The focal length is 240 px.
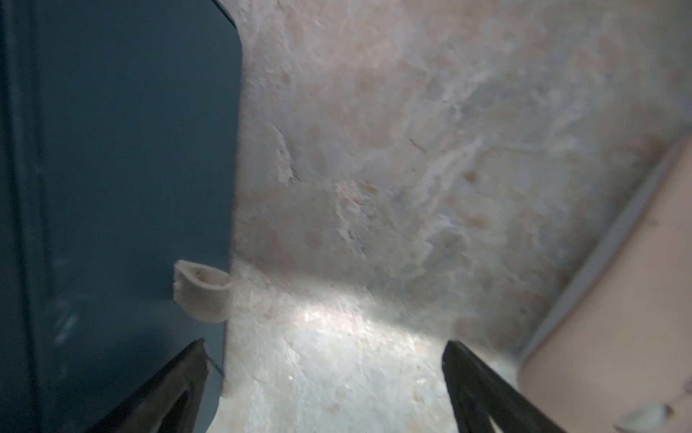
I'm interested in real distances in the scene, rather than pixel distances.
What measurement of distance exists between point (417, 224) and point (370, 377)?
0.243 ft

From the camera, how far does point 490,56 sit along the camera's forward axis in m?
0.090

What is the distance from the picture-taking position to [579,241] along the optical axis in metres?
0.091

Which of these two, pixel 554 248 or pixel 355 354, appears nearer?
pixel 554 248

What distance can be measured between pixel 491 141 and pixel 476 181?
0.048 feet

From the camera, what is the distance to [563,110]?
3.43 inches

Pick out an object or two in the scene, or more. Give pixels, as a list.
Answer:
- pale pink mouse [617, 329]

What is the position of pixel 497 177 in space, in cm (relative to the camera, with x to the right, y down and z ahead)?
(6.6, -1.4, 9.5)

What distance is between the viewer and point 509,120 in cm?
9.1

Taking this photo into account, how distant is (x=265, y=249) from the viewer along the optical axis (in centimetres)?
12.3

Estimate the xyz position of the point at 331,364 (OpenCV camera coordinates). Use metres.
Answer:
(0.000, 0.070, 0.123)

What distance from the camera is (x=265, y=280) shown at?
0.410 feet

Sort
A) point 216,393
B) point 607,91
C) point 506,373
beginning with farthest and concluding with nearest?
point 216,393 > point 506,373 > point 607,91

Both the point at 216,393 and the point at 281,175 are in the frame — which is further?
the point at 216,393

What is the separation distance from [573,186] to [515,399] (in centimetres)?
7.3

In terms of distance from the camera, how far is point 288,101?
0.361 feet

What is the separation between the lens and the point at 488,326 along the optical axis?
10.3 cm

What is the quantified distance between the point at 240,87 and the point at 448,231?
0.110 m
